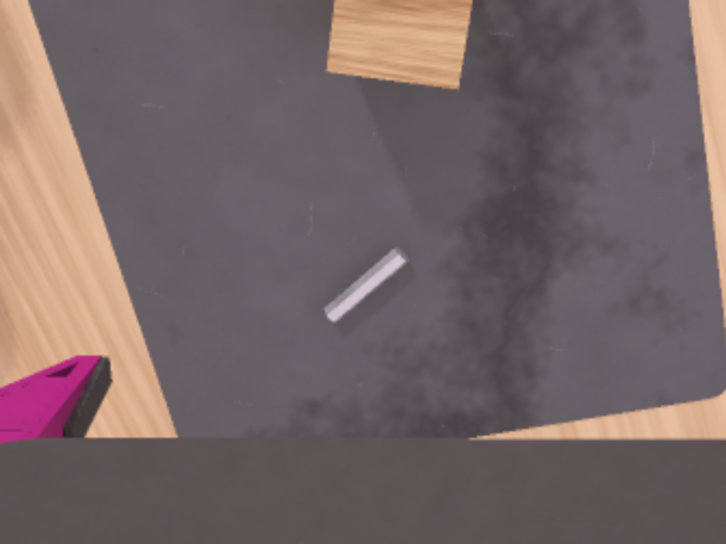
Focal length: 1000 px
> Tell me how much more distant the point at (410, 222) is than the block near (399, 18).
Approx. 10.0 cm.
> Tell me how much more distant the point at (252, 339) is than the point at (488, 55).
Approx. 6.9 cm.
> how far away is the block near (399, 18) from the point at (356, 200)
Approx. 11.7 cm.
